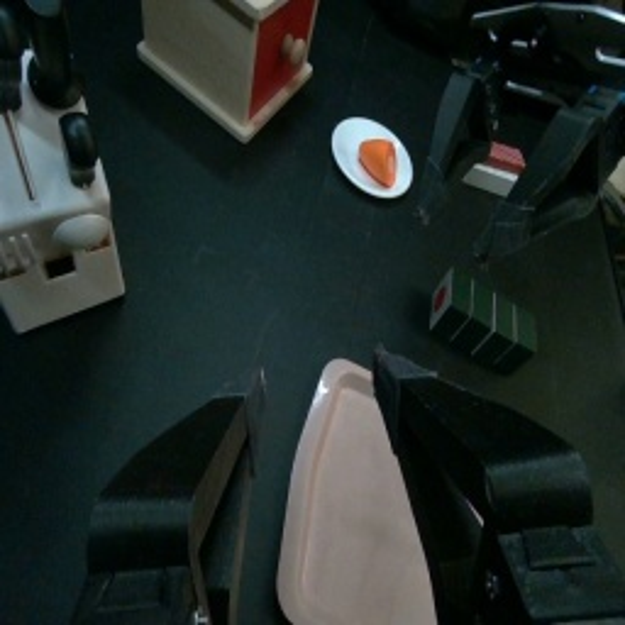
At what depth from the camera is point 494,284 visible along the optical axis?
0.419m

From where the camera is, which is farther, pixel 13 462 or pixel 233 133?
pixel 233 133

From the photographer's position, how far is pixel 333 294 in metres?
0.351

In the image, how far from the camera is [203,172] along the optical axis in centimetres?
36.5

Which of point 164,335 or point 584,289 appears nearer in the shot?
point 164,335

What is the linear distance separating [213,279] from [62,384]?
0.123 m

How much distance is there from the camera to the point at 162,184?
13.66 inches

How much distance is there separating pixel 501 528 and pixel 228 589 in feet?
0.220

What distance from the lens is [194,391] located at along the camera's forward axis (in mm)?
282

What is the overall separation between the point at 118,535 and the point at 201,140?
0.358m

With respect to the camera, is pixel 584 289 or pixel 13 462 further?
pixel 584 289

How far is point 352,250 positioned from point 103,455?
0.812 ft

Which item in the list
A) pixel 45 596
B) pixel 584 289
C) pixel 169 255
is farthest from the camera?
pixel 584 289

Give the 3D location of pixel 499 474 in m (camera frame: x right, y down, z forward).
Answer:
(0.035, 0.023, 0.072)

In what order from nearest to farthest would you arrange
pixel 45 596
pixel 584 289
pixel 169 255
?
pixel 45 596, pixel 169 255, pixel 584 289

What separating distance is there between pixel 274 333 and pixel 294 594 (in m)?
0.146

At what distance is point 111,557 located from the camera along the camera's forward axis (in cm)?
6.9

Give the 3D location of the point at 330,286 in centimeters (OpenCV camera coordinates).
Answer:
(1.6, -2.0, 35.3)

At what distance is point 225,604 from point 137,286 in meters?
0.247

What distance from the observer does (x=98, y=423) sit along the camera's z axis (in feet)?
0.842

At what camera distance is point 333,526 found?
0.272 metres

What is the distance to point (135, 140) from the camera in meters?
0.358

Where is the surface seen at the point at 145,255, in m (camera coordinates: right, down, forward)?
(-0.139, -0.037, 0.315)
